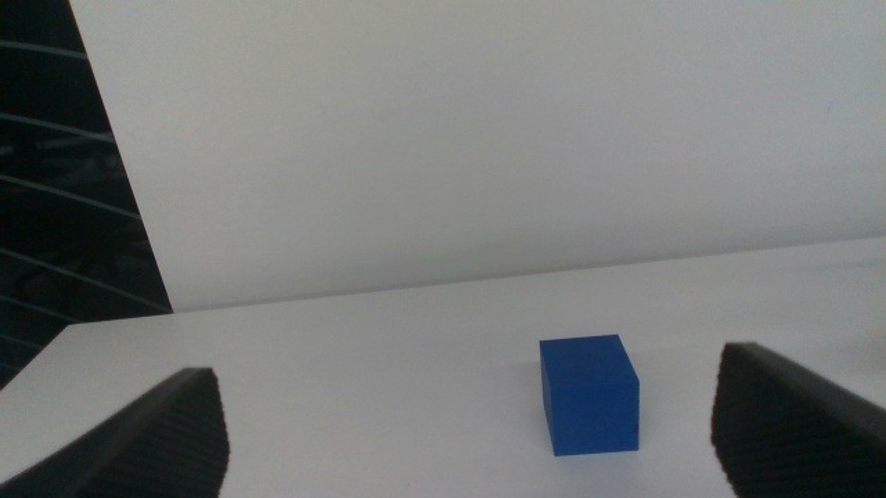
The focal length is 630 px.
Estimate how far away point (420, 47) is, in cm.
55.5
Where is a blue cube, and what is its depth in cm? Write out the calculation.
Location: (590, 394)
Edge pixels: (587, 336), (595, 452)
Size in pixels = √((595 − 587)² + (452 − 336)²) = 116 px
Actual size ≈ 6.9 cm
Distance = focal length × actual size ÷ size in pixels = 630 × 6.9 ÷ 116 = 37.5 cm
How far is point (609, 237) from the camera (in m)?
0.64
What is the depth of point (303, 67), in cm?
55.9
